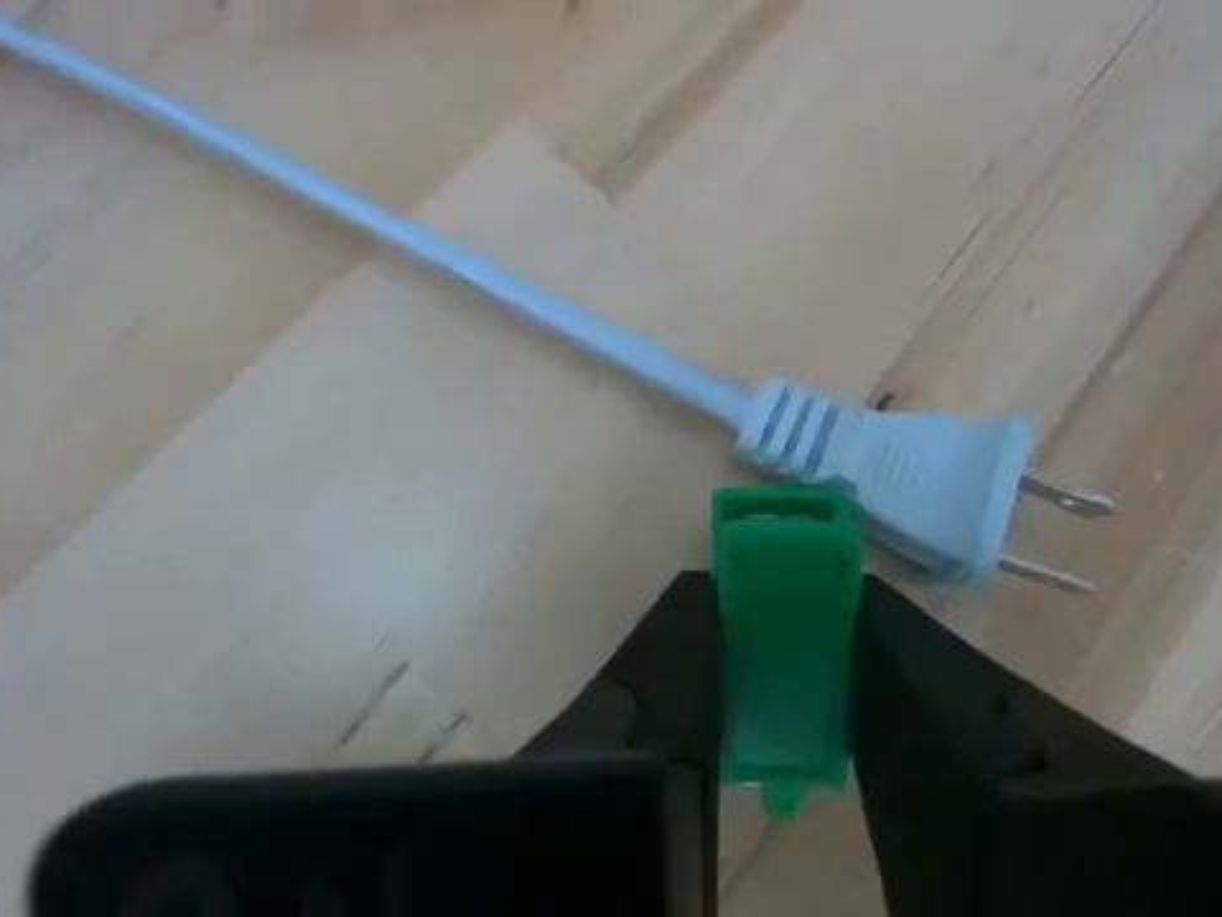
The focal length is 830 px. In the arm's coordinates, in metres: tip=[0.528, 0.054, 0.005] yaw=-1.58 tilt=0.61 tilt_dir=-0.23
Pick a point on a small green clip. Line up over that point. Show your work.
Small green clip: pixel (787, 574)
Where the gripper would land: (799, 611)
Gap right in the image ≈ -0.005 m
Gap up in the image ≈ 0.003 m
Image right, in the arm's axes = (cos(yaw), sin(yaw)) = (cos(-1.58), sin(-1.58)) = (-0.009, -1.000)
Image up, in the arm's axes = (-sin(yaw), cos(yaw)) = (1.000, -0.009)
Move = gap right × image right + gap up × image up = -0.005 × (-0.009, -1.000) + 0.003 × (1.000, -0.009) = (0.003, 0.005) m
Target = tip + move = (0.528, 0.054) + (0.003, 0.005) = (0.531, 0.059) m
Length of the move = √(0.003² + 0.005²) = 0.006 m
Lined up to begin with (within 0.02 m)? 0.006 < 0.02, so yes
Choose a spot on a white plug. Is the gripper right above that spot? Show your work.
White plug: pixel (930, 469)
Where the gripper would land: (799, 611)
Gap right in the image ≈ 0.017 m
Gap up in the image ≈ 0.018 m
Image right, in the arm's axes = (cos(yaw), sin(yaw)) = (cos(-1.58), sin(-1.58)) = (-0.009, -1.000)
Image up, in the arm's axes = (-sin(yaw), cos(yaw)) = (1.000, -0.009)
Move = gap right × image right + gap up × image up = 0.017 × (-0.009, -1.000) + 0.018 × (1.000, -0.009) = (0.018, -0.017) m
Target = tip + move = (0.528, 0.054) + (0.018, -0.017) = (0.546, 0.037) m
Length of the move = √(0.018² + (-0.017)²) = 0.025 m
Lined up (within 0.02 m)? 0.025 ≥ 0.02, so no
